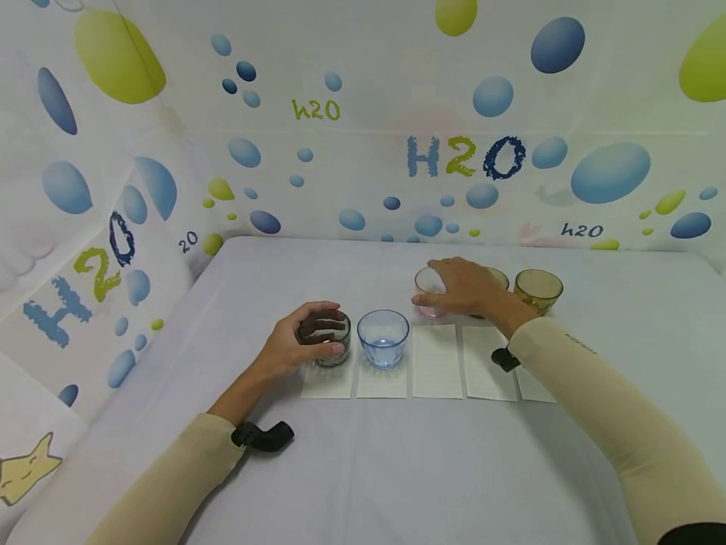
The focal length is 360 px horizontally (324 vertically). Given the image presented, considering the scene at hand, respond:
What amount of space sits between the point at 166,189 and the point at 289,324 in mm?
390

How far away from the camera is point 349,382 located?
0.526m

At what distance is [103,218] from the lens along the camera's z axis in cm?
46.5

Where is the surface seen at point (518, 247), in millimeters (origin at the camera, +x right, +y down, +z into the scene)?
(336, -59, 751)

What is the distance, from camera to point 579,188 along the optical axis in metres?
0.620

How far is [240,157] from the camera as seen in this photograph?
0.677 m

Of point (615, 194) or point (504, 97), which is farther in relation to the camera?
point (615, 194)

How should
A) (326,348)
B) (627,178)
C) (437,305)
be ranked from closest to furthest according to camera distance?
(326,348), (437,305), (627,178)

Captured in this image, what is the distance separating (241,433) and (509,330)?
1.152ft

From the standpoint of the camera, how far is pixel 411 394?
503 millimetres

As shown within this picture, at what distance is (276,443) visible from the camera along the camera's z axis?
447mm

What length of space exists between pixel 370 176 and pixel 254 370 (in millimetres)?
413

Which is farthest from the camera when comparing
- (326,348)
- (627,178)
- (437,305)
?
(627,178)

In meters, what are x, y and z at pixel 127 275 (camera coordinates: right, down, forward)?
(-0.322, 0.005, 0.533)

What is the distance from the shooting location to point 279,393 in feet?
1.708

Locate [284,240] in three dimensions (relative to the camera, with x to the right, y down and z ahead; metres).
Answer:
(-0.165, -0.075, 0.798)

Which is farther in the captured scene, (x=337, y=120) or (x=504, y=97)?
(x=337, y=120)

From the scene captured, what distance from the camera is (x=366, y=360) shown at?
1.814 ft

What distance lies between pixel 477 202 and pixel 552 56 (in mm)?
275

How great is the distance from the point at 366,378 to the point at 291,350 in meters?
0.132

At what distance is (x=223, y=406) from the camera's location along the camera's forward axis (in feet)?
1.456

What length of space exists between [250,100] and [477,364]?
0.573 m

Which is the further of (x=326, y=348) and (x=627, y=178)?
(x=627, y=178)
